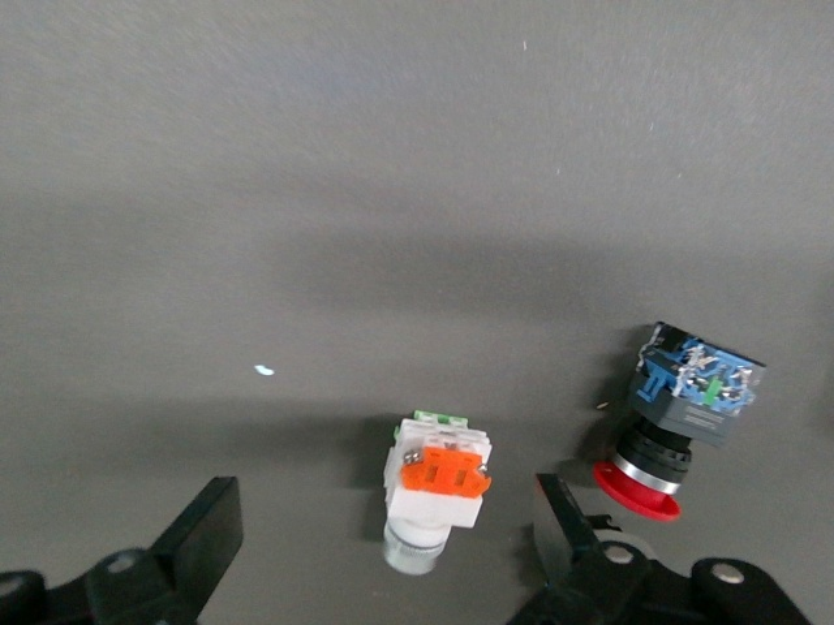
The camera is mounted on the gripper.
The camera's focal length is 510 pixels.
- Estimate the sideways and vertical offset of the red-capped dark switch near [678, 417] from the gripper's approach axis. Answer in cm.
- Right 11.1cm; up 2.0cm.
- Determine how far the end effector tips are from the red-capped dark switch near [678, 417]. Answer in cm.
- Roughly 11.9cm.
